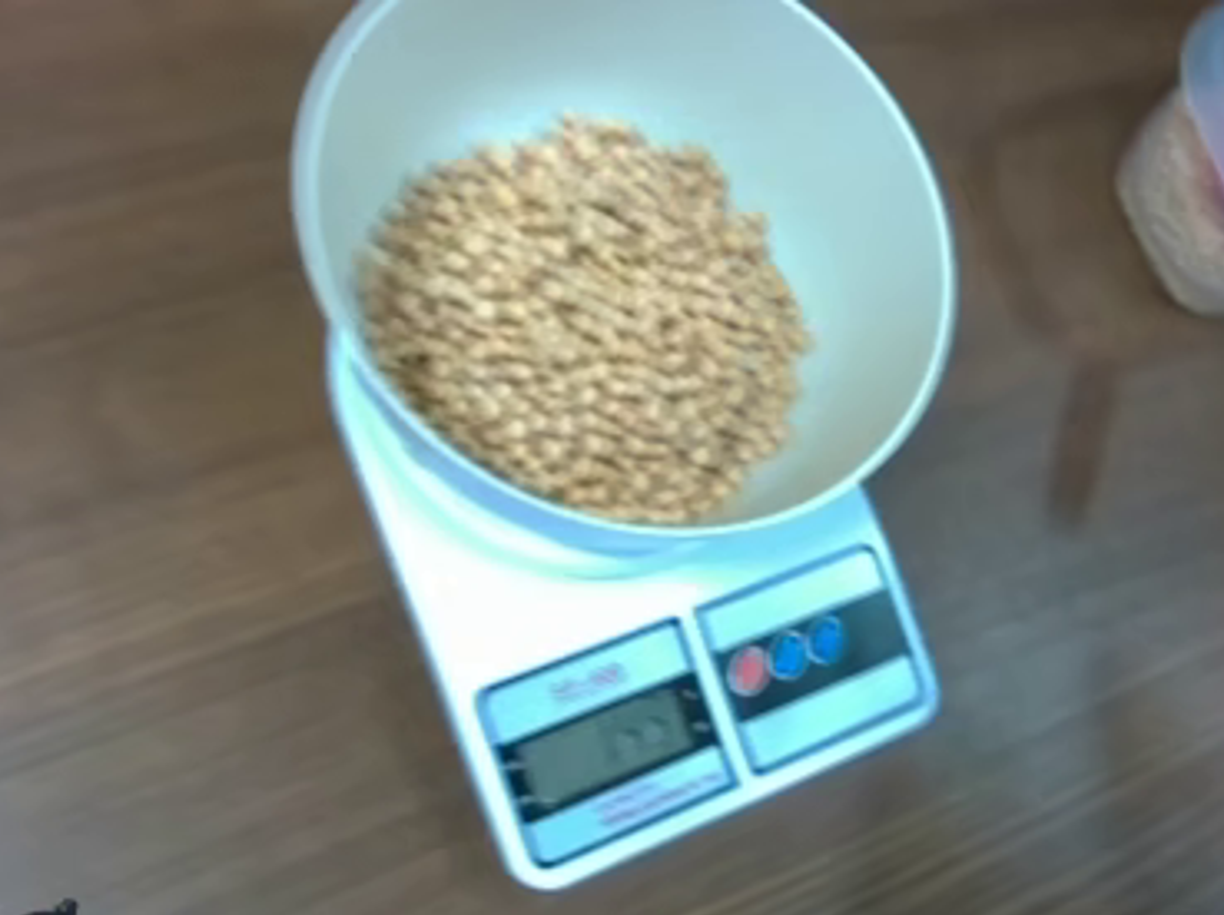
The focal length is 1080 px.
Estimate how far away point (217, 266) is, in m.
0.339
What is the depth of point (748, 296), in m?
0.324
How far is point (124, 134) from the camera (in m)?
0.341
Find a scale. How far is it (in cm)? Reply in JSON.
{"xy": [671, 677], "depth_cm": 32.7}
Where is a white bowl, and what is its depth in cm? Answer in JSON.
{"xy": [731, 77], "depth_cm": 31.3}
